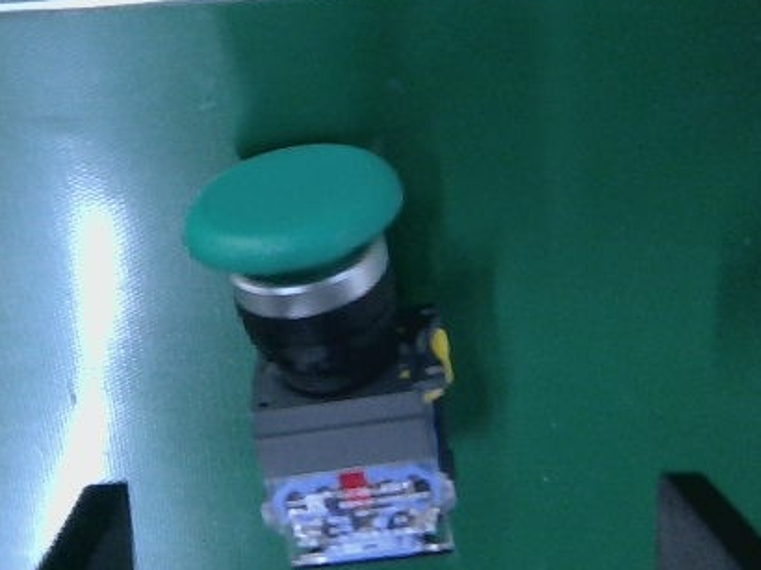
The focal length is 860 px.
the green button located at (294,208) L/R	left
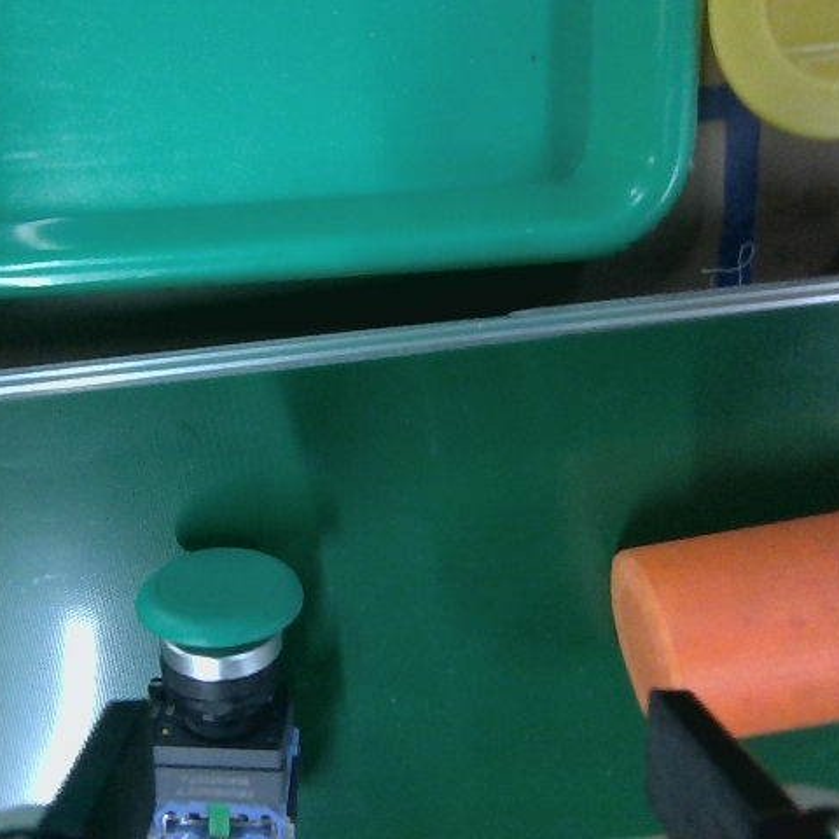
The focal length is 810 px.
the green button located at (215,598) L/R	left
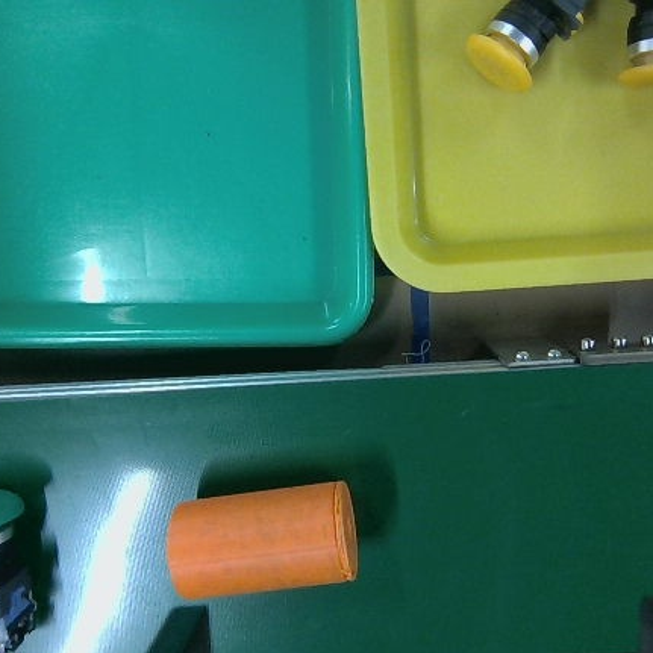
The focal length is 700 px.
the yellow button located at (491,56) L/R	right
